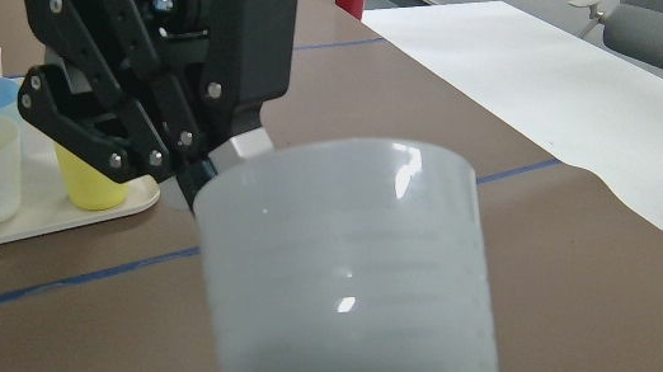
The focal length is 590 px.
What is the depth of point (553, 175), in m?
0.717
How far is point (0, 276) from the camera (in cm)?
49.5
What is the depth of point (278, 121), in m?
0.760
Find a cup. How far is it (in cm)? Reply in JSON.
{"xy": [356, 318], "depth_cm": 13.4}
